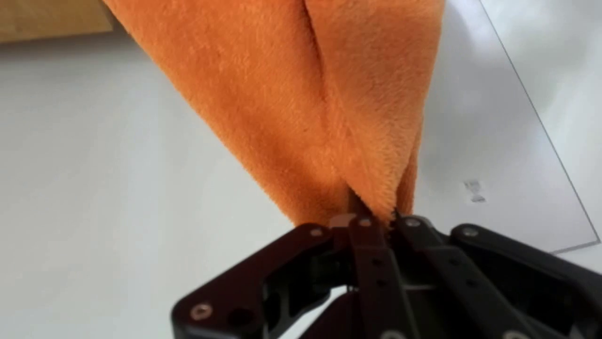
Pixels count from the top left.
lens-to-spot at (x=586, y=199) distance	574 millimetres
lens-to-spot at (x=316, y=242) distance	114 millimetres
lens-to-spot at (x=294, y=322) distance	111 millimetres
lens-to-spot at (x=158, y=180) distance	563 millimetres
lens-to-spot at (x=367, y=294) distance	83 millimetres
lens-to-spot at (x=410, y=324) distance	72 millimetres
